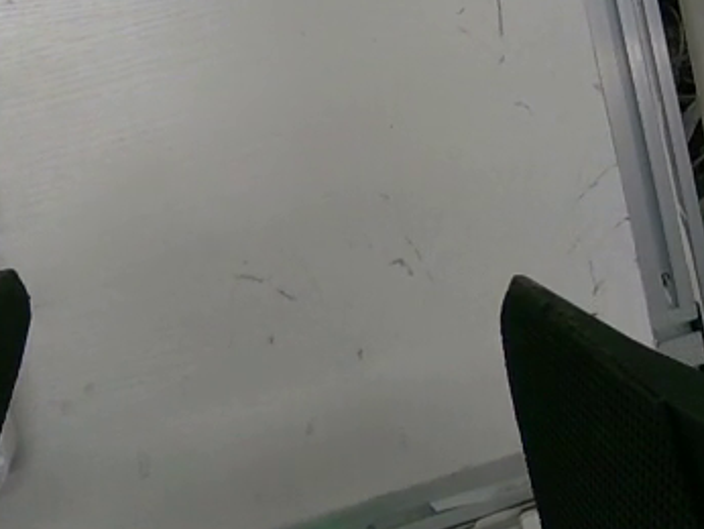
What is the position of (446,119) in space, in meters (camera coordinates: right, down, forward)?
(0.053, -0.083, 0.453)

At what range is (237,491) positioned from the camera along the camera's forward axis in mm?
444

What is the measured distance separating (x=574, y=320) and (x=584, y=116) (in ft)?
1.25

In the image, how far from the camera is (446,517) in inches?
19.14

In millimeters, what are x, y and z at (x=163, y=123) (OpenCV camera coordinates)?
(-100, -75, 413)

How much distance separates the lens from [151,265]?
419 mm

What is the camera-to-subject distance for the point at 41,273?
405 mm

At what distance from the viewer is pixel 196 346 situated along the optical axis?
43.0 cm

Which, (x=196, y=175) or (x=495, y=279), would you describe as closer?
(x=196, y=175)

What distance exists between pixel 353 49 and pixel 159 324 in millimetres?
183

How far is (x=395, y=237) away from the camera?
1.485 ft

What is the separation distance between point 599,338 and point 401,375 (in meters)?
0.35

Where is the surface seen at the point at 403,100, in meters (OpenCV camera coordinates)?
(0.029, -0.092, 0.445)

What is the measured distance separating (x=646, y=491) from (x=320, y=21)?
37.5cm

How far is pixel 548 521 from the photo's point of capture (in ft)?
0.42

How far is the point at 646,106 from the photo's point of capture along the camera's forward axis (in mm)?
494

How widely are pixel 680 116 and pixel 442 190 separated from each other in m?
0.18

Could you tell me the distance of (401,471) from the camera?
1.536 feet

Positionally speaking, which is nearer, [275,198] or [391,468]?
[275,198]

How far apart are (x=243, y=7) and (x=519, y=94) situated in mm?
167

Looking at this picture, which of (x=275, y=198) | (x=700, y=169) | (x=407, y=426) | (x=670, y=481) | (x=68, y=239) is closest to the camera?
(x=670, y=481)

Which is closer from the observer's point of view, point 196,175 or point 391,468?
point 196,175

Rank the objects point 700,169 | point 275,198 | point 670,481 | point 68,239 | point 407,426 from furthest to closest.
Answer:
1. point 700,169
2. point 407,426
3. point 275,198
4. point 68,239
5. point 670,481
